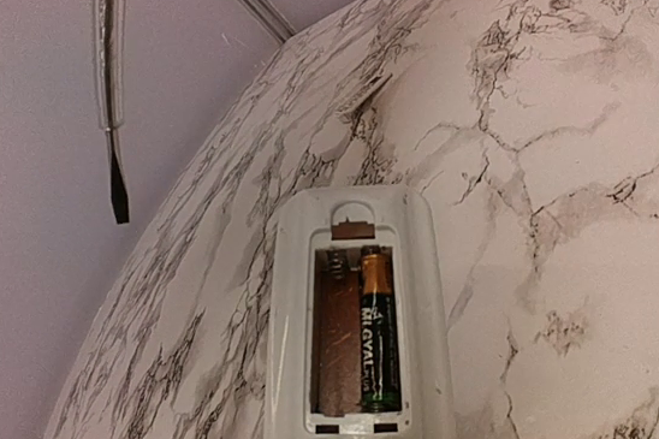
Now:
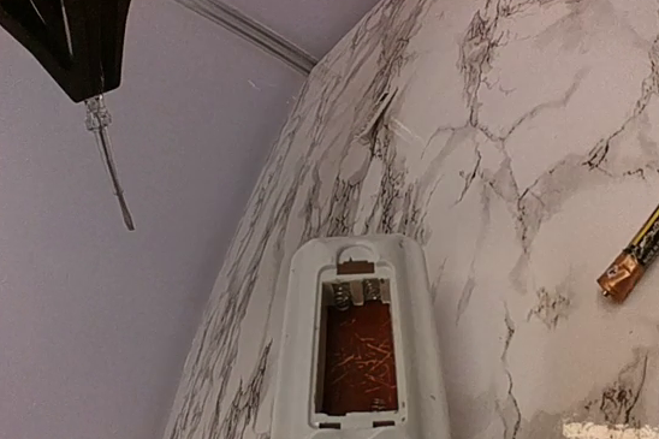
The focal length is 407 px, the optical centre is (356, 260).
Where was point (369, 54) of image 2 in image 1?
[361, 36]
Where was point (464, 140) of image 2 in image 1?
[470, 141]
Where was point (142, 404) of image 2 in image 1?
[43, 353]
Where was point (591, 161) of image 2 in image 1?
[616, 195]
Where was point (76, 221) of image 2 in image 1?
[10, 141]
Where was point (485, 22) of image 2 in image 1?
[505, 33]
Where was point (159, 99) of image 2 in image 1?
[127, 30]
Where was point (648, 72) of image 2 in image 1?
out of view
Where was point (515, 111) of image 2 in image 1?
[533, 126]
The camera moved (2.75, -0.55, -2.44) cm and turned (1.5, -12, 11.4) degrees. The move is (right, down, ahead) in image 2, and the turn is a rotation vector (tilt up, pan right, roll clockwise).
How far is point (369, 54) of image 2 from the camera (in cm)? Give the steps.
Same point in image 1: (361, 36)
Lens distortion: too large to triangulate
Depth by eye ≈ 45.4 cm
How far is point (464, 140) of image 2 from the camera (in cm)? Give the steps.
Same point in image 1: (470, 141)
Lens distortion: too large to triangulate
Depth by eye ≈ 21.1 cm
